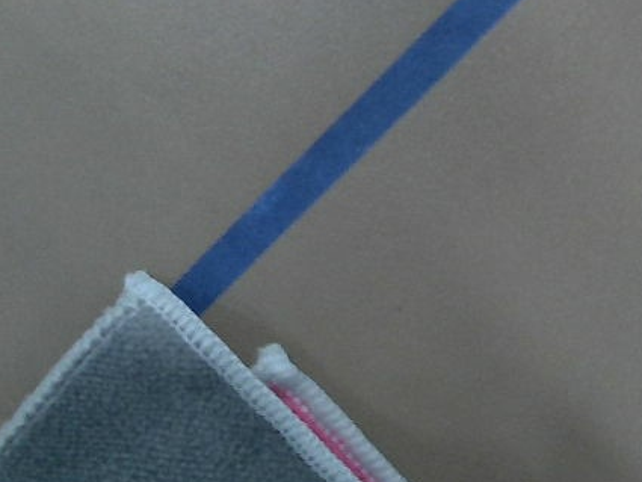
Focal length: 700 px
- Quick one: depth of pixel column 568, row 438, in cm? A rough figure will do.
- 16 cm.
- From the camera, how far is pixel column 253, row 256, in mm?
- 169 mm.
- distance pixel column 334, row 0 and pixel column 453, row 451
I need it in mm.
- 109 mm.
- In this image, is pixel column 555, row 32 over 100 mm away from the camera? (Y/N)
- Y.
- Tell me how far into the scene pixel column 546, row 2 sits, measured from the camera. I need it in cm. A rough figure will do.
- 16 cm.
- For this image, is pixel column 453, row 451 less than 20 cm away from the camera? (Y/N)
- Y.
